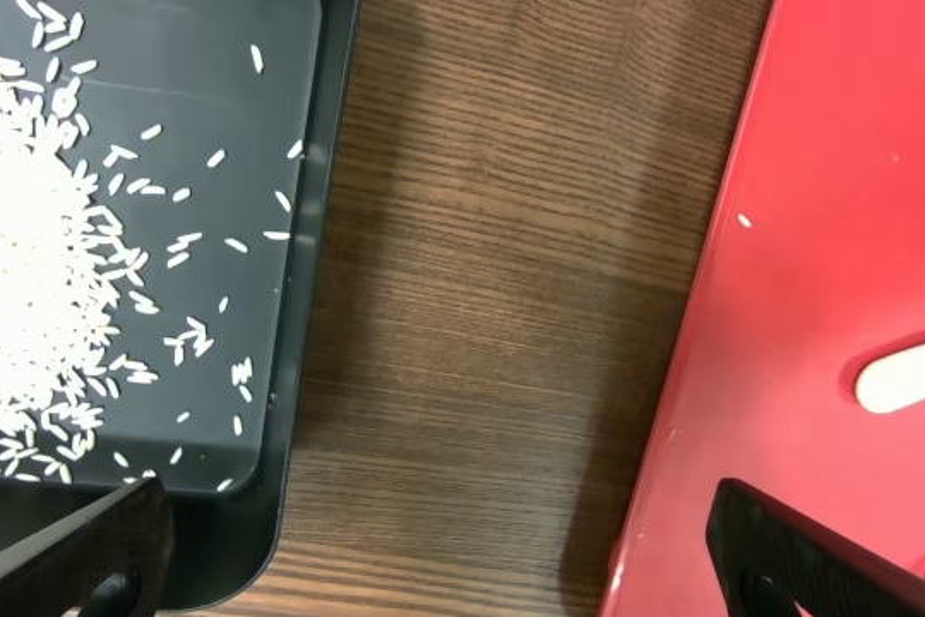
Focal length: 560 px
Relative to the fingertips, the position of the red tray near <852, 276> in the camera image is higher.
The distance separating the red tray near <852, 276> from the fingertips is 20 cm.
